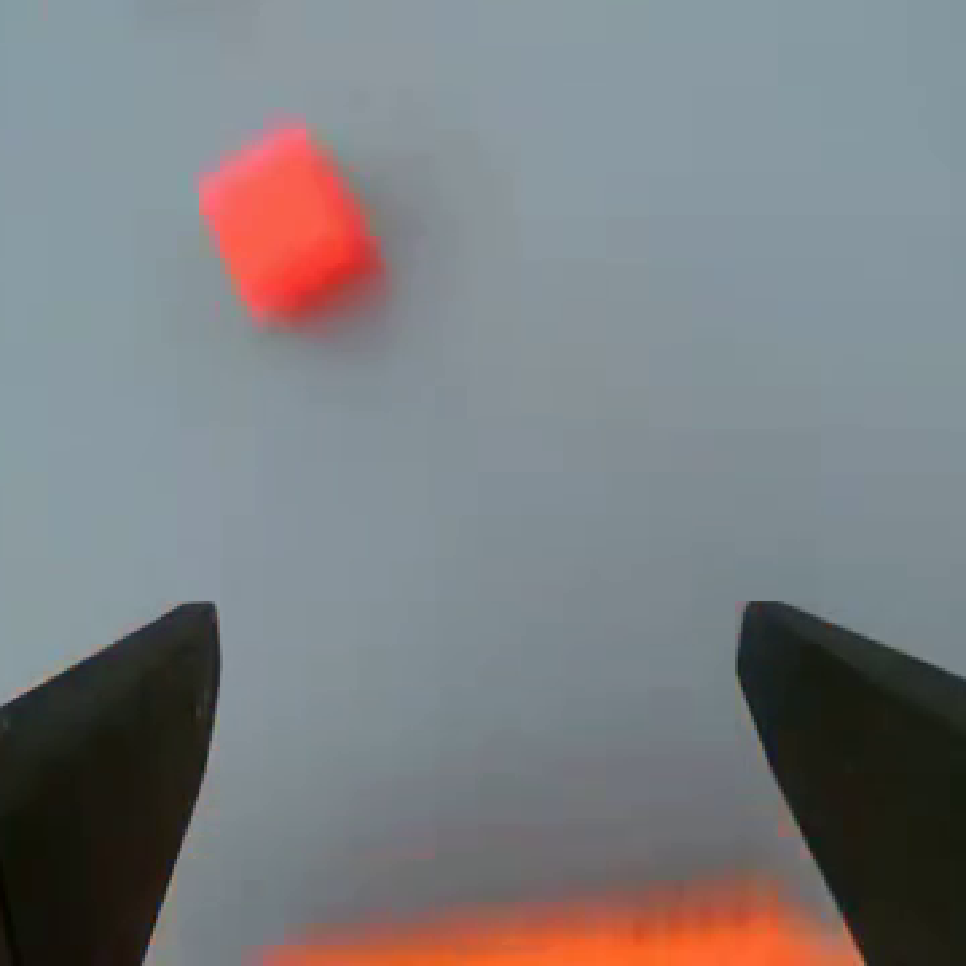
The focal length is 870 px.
the small red block physical width (m):
0.034
